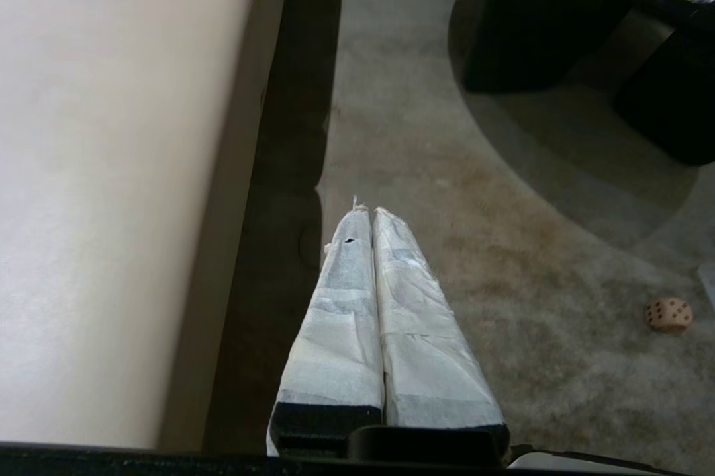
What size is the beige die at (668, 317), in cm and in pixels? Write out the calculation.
Physical span: about 6.2 cm
Endpoints: (668, 297), (668, 332)
Span in the image = 332 - 297 = 35 px
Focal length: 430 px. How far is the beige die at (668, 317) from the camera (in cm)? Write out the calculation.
Depth = focal length * physical span / span in the image = 430 * 6.2 / 35 = 76.2 cm
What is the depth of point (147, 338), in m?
0.26
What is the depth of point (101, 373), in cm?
24.6
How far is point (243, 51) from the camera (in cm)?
41.2
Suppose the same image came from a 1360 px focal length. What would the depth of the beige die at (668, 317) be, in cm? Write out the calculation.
Depth = focal length * physical span / span in the image = 1360 * 6.2 / 35 = 240.9 cm
